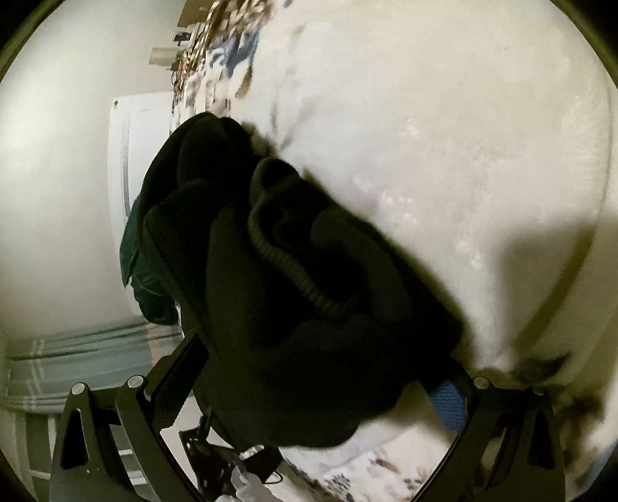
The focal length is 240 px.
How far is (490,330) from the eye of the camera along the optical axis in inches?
2.85

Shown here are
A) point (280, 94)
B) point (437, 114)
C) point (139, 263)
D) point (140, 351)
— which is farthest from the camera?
point (140, 351)

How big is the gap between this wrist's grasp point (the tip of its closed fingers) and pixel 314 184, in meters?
0.085

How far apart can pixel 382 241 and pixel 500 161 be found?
67 millimetres

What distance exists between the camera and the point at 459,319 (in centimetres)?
8.5

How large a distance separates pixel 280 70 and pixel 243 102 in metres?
0.079

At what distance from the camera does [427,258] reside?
0.093 metres

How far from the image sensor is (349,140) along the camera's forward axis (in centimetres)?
11.2

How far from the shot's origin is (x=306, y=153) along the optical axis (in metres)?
0.143

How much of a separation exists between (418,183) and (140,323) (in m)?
2.404

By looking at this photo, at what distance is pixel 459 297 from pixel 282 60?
0.206 meters

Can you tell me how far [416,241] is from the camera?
9.6 cm

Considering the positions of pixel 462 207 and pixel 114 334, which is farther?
pixel 114 334

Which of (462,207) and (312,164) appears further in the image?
(312,164)

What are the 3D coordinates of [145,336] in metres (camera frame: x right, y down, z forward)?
(-1.447, 0.684, 1.698)

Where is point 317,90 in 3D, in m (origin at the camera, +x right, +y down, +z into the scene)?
(0.007, -0.106, 0.121)

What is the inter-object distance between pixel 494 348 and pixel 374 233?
0.261ft

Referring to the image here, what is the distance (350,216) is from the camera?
124 mm

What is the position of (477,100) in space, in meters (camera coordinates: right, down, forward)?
(0.063, -0.059, 0.055)

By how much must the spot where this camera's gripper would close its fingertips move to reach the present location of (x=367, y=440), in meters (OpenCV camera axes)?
(0.047, 0.106, 0.015)

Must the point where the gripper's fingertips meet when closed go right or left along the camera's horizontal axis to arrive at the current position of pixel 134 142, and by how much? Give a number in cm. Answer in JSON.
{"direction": "left", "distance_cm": 108.3}

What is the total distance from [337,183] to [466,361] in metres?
0.112

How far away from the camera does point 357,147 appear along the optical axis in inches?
4.30

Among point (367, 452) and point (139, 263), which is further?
point (139, 263)

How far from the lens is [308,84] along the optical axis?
126 mm

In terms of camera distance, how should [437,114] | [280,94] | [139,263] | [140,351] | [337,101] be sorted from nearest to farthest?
[437,114], [337,101], [280,94], [139,263], [140,351]

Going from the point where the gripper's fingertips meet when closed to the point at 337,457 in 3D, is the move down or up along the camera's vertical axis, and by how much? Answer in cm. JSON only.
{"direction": "down", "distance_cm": 17.3}
